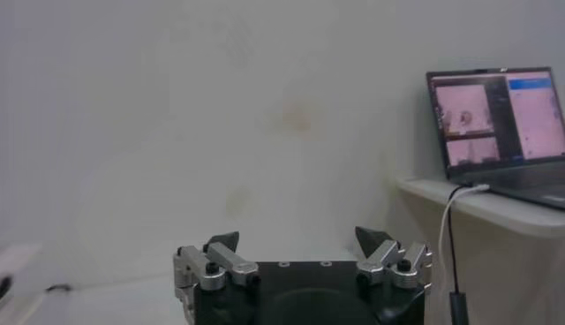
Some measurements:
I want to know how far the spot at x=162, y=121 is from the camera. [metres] 0.615m
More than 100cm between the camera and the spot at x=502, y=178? no
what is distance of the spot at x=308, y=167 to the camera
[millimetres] 701mm
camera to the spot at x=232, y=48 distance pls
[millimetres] 629mm
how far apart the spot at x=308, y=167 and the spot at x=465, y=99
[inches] 17.3in
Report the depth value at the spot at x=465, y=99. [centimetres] 73.5cm
